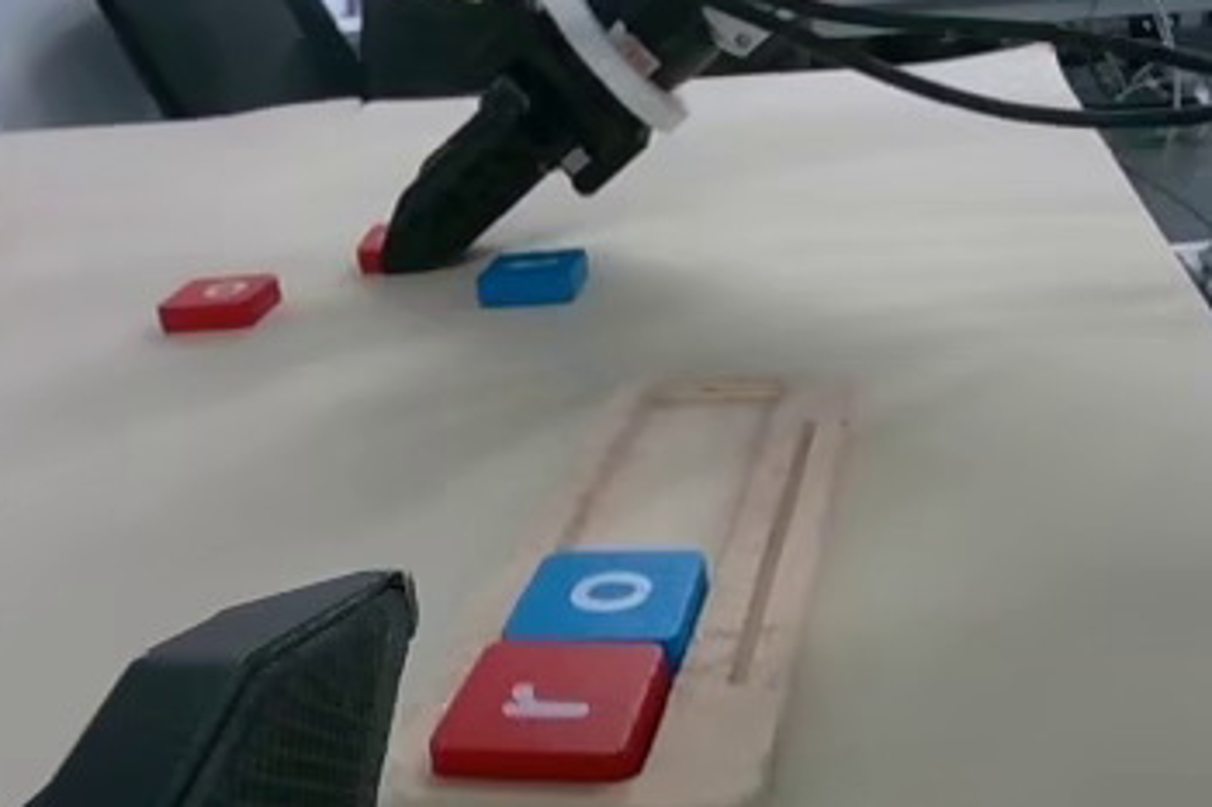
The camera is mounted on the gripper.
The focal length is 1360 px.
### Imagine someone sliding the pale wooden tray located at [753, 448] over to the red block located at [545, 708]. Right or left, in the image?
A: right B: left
B

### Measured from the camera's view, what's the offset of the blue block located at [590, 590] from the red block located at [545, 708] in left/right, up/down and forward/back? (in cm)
0.3 cm right, 1.6 cm up, 2.6 cm forward

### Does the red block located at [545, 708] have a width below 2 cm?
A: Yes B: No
B

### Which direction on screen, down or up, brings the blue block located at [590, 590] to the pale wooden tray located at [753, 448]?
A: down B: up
B

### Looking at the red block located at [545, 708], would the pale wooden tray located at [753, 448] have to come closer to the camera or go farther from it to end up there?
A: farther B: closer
B

